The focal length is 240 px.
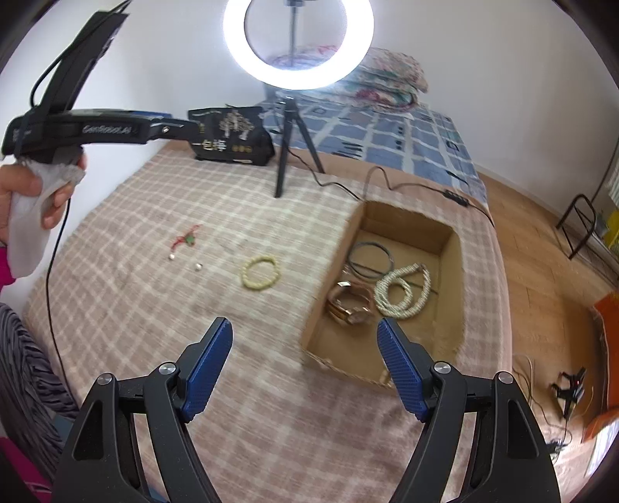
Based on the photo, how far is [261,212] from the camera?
0.429 m

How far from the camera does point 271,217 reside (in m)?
0.418

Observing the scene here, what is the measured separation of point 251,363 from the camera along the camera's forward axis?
26.3 cm

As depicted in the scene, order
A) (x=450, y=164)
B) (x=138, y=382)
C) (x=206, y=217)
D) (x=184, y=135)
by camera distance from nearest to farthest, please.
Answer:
(x=138, y=382) < (x=184, y=135) < (x=206, y=217) < (x=450, y=164)

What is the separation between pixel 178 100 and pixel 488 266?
0.977 m

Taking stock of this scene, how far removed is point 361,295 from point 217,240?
25.0cm

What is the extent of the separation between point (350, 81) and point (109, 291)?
117.6 centimetres

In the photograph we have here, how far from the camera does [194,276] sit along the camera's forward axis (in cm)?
34.0

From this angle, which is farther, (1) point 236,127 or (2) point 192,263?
(1) point 236,127

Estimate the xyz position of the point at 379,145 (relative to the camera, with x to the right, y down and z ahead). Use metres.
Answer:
(0.239, -0.356, 0.675)

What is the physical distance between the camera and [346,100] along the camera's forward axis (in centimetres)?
94.7

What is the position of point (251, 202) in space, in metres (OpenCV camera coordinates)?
(-0.105, -0.107, 0.451)

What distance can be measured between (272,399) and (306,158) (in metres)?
0.521

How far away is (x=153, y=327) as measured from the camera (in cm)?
28.4

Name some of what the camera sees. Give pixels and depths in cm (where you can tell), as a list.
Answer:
- gold watch [350,306]
- black tripod [288,128]: 40.9 cm
- dark hoop [370,255]
- red-green charm [188,239]: 38.9 cm
- white bead necklace [402,290]
- wooden floor [542,294]

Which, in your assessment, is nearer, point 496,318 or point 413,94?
point 496,318

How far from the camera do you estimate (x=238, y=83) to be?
0.827m

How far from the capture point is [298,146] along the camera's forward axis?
2.106 ft
